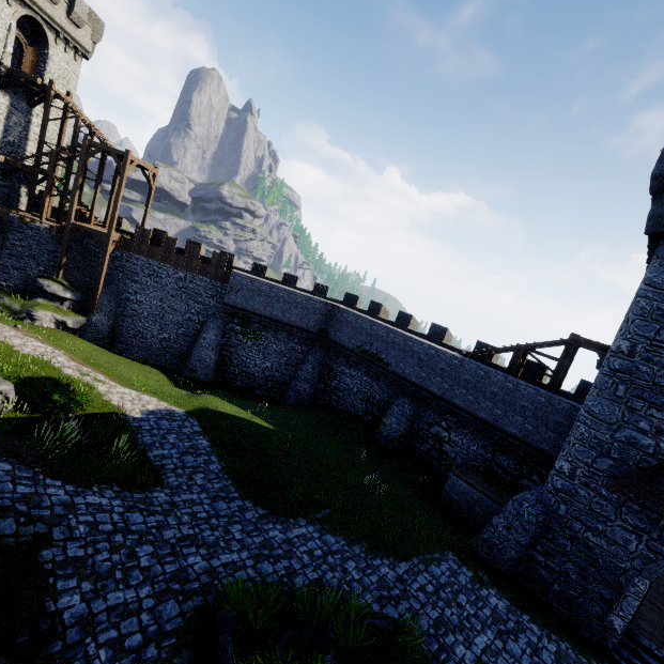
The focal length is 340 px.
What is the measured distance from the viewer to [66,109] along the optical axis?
26.5 m

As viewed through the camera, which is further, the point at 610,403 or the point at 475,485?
the point at 475,485

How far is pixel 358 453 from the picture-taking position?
19077mm

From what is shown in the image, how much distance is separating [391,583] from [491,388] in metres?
10.7

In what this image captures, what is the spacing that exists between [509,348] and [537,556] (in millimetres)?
9577

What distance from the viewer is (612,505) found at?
12.1m

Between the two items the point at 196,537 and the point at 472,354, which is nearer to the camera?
the point at 196,537

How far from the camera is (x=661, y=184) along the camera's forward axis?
11.8 m

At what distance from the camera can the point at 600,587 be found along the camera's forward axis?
11968 millimetres

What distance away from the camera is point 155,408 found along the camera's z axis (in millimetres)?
16286

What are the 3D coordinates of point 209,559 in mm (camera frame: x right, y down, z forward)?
(-3371, 6239, 9408)

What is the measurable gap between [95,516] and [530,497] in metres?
15.1

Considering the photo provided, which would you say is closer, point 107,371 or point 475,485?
point 475,485

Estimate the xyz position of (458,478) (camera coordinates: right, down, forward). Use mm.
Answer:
(6225, 7229, 16979)

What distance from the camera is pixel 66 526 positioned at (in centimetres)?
826

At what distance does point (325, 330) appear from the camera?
26.4 metres

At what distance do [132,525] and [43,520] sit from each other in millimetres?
2025

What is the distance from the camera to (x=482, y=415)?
18.2m

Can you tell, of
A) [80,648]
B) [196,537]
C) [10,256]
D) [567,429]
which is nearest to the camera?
[80,648]

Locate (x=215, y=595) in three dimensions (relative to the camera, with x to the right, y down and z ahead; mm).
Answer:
(-2892, 6521, 8522)

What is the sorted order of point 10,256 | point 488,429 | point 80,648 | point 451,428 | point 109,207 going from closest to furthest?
point 80,648
point 488,429
point 451,428
point 10,256
point 109,207

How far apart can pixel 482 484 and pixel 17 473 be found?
58.8ft

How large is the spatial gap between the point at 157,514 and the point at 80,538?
2136 millimetres
